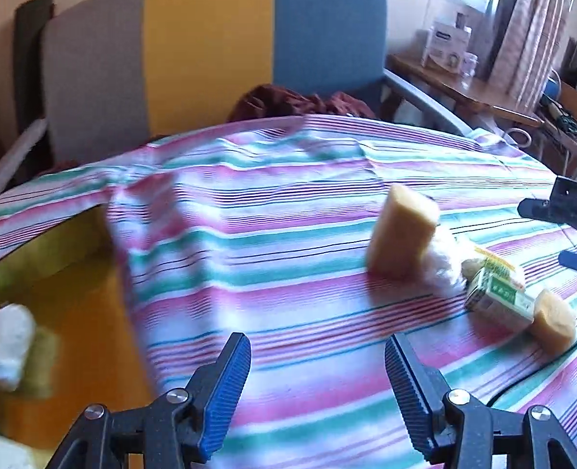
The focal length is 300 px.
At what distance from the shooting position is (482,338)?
0.213m

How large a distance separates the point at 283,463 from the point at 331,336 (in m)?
0.103

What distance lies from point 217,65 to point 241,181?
0.579 metres

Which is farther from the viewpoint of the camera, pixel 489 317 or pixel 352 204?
pixel 352 204

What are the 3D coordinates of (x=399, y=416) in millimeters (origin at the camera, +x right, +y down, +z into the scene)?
(76, 127, 168)

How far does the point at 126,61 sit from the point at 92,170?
0.524 m

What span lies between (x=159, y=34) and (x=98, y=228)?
699mm

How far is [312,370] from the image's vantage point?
0.639 ft

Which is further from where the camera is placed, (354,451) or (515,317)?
(515,317)

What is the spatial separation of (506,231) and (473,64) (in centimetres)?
122.6

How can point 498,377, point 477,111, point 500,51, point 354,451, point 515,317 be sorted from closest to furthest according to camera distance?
point 354,451, point 498,377, point 515,317, point 477,111, point 500,51

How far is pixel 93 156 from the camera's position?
76.3 cm

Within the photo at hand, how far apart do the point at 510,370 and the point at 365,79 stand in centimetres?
89.7

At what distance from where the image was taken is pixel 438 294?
0.245 meters

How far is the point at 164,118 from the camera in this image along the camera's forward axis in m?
0.769

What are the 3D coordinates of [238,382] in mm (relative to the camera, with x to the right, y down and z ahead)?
(-19, 52, 95)

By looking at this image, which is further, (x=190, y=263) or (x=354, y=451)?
(x=190, y=263)

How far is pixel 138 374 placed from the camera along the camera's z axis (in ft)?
0.591

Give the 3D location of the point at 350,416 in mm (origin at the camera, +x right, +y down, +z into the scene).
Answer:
(40, 122, 169)

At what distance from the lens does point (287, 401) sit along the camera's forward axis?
0.578ft

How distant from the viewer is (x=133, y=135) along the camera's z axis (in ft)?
2.526

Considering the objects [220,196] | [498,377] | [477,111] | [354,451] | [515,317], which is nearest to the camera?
[354,451]

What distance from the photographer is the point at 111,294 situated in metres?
0.226
